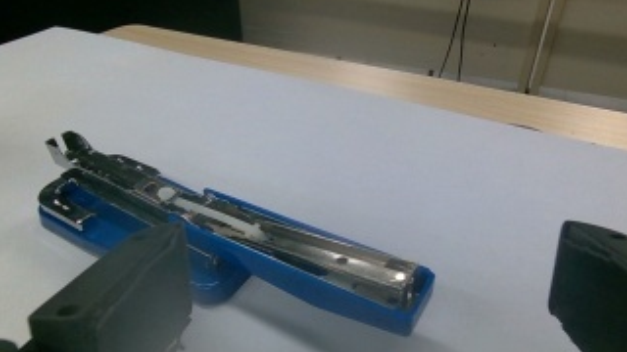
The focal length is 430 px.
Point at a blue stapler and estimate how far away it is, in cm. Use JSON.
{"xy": [112, 198], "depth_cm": 20.9}
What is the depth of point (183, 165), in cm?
27.3
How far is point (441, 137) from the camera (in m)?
0.29
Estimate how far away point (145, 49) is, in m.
0.44
